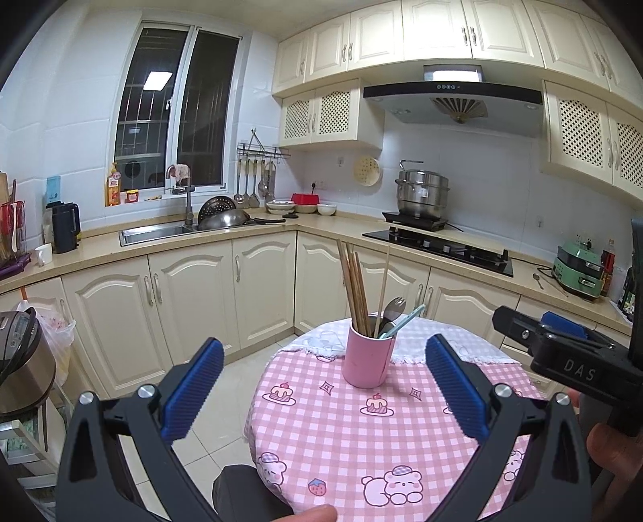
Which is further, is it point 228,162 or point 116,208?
point 228,162

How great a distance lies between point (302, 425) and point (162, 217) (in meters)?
1.53

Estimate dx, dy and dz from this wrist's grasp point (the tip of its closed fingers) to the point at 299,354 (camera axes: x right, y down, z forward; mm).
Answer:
(-50, 139, 351)

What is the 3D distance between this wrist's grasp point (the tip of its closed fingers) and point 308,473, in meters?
0.25

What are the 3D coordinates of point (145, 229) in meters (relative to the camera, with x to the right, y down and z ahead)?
(-1.030, -0.226, 1.147)

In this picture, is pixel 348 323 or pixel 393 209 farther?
pixel 393 209

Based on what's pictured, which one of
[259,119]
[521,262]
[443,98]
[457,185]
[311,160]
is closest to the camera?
[443,98]

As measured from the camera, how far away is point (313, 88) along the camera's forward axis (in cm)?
143.3

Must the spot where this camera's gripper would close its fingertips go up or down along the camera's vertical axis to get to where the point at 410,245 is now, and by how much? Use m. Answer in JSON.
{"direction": "up", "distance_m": 0.146}

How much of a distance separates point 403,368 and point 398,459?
21.1cm

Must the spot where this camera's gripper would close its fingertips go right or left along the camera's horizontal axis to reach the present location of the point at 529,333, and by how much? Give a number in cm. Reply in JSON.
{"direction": "right", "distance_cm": 12.9}

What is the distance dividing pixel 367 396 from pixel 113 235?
1441 millimetres

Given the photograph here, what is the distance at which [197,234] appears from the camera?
3.459ft

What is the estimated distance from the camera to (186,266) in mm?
1003

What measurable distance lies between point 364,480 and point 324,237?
119.9cm

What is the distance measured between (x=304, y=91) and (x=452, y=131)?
1100 millimetres

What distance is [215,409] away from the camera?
1012 mm

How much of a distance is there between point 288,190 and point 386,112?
104.4cm

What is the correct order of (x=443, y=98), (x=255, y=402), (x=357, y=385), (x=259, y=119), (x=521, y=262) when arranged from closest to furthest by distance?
(x=255, y=402), (x=357, y=385), (x=443, y=98), (x=521, y=262), (x=259, y=119)

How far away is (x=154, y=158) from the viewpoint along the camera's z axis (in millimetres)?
1220

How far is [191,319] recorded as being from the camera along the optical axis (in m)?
1.09

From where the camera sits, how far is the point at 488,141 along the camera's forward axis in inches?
42.64

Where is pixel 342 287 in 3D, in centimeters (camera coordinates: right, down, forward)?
(10.1, 10.1, 132.8)

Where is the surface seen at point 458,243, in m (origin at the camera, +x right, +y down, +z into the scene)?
(0.608, -0.117, 1.000)

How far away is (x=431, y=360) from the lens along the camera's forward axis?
10.4 centimetres

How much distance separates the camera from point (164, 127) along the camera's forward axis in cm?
118.6

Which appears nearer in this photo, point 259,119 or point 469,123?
point 469,123
